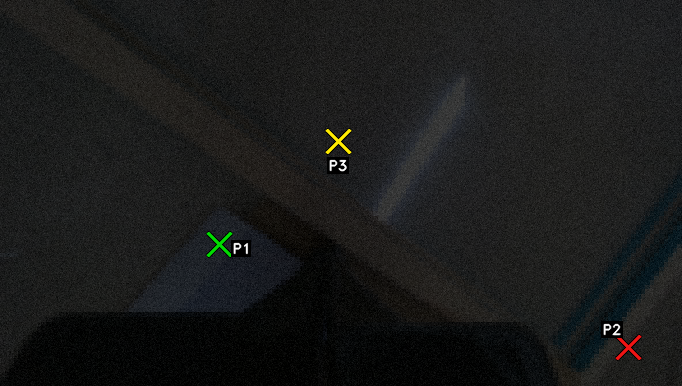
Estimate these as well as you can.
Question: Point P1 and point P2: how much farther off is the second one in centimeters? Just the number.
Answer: 7.7

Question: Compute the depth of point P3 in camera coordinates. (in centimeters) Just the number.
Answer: 14.9

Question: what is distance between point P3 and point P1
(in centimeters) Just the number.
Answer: 6.5

